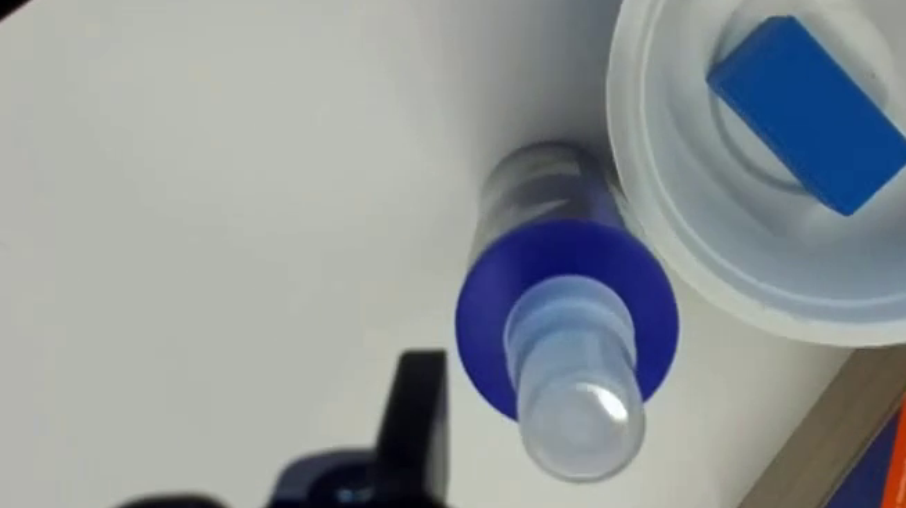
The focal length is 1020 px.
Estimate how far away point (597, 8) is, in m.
0.357
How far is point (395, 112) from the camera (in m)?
0.366
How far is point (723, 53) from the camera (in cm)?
35.5
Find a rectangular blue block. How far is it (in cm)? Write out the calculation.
Position in the image: (782, 85)
Endpoints: (743, 42), (879, 188)
Size in pixels = sqrt((879 - 743)^2 + (188 - 42)^2) = 200 px
Actual size: about 6.6 cm
Depth = focal length * actual size / size in pixels = 1020 * 6.6 / 200 = 33.7 cm
